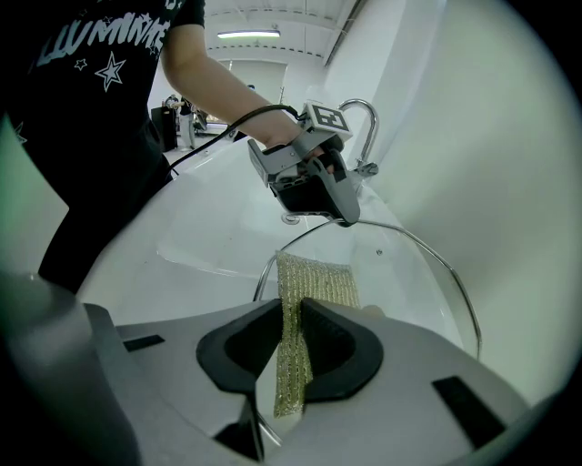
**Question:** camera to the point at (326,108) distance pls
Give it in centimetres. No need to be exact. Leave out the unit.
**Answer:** 17

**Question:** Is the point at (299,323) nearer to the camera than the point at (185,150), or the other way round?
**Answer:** point at (299,323)

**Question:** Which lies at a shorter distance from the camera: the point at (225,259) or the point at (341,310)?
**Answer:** point at (341,310)

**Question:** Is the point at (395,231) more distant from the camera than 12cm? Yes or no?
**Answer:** Yes

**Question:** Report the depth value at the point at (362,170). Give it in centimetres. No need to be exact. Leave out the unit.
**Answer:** 29

